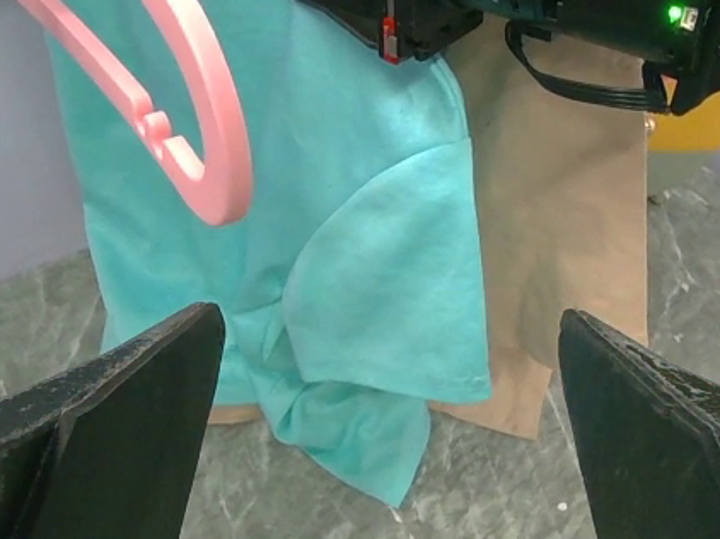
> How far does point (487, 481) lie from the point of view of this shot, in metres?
I'd estimate 0.557 metres.
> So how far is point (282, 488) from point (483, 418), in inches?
Roughly 7.2 inches.
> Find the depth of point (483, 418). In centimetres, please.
Close to 59.1 centimetres.
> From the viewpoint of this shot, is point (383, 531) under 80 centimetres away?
yes
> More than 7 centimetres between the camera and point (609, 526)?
yes
